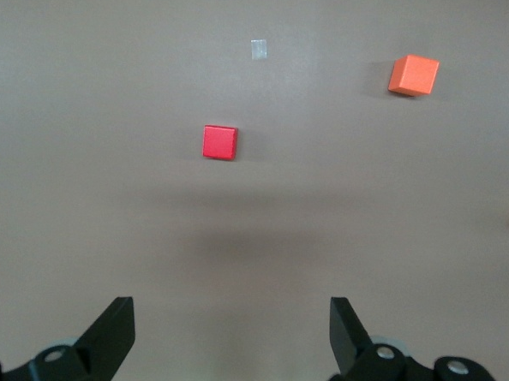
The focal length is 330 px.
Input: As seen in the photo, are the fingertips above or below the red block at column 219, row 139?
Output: below
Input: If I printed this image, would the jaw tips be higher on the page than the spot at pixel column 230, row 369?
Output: yes
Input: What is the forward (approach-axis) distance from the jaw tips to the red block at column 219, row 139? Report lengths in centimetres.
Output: 36.5
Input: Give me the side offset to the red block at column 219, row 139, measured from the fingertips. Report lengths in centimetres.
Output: 4.3 to the left
